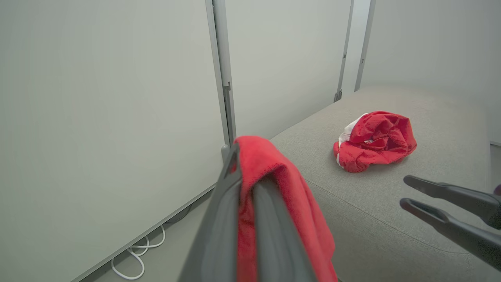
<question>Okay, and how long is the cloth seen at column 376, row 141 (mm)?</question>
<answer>Estimated 191mm.</answer>
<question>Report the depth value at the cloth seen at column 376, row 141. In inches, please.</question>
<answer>Maybe 17.5in.</answer>
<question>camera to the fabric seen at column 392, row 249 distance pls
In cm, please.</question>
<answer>34.3cm, roughly.</answer>
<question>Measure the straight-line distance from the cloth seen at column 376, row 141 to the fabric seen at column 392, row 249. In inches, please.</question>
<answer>Best guess: 8.9in.</answer>
